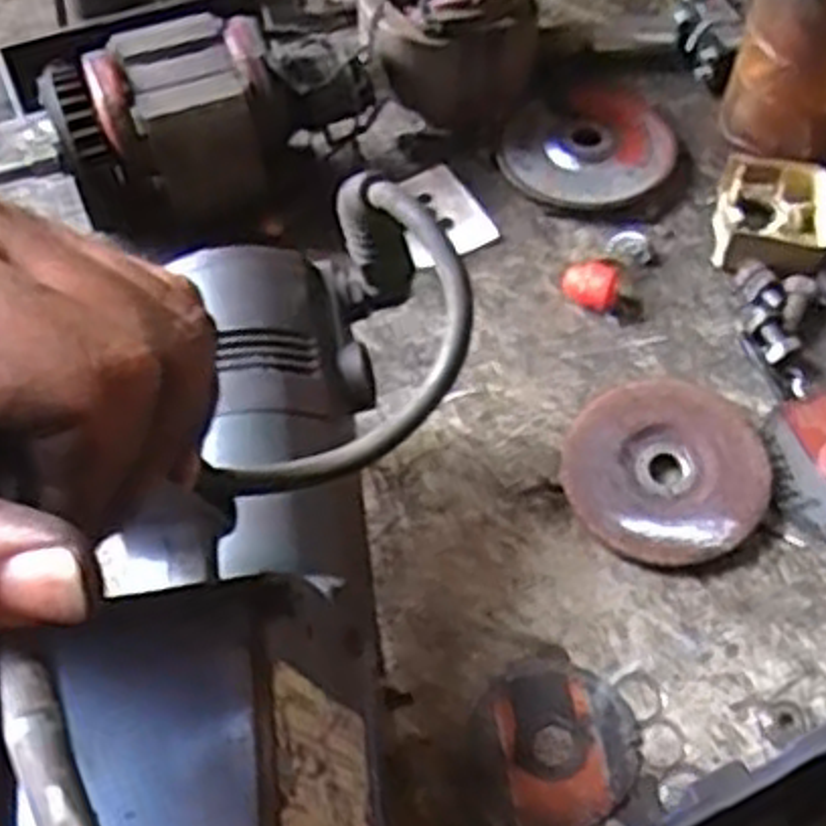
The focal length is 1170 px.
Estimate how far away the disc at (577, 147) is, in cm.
64.1
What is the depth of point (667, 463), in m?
0.524
